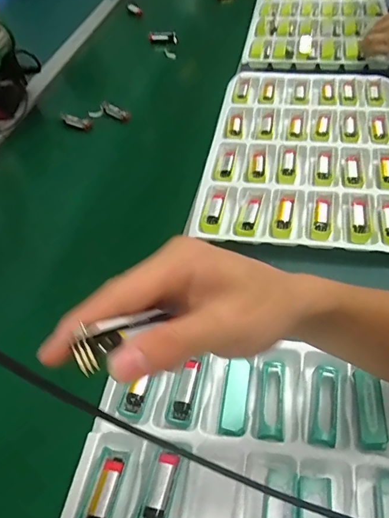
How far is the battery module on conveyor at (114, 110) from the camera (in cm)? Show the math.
Endpoints: (101, 105), (129, 119)
Physical size: about 6.3 cm
Size in the image = sqrt((129 - 101)^2 + (119 - 105)^2) = 31 px
Focal length: about 410 px
Depth = focal length * physical size / size in the image = 410 * 6.3 / 31 = 83.3 cm
